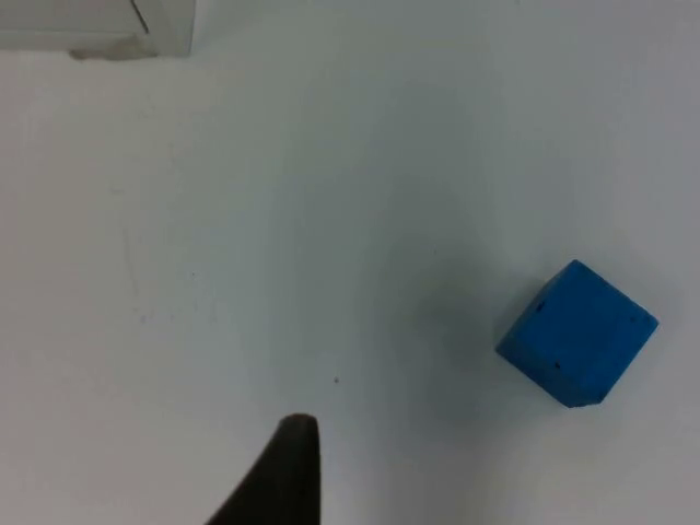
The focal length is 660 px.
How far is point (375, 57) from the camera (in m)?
0.40
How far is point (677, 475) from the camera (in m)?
0.34
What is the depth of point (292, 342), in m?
0.36
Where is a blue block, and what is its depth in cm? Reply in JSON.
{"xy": [576, 333], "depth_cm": 30.8}
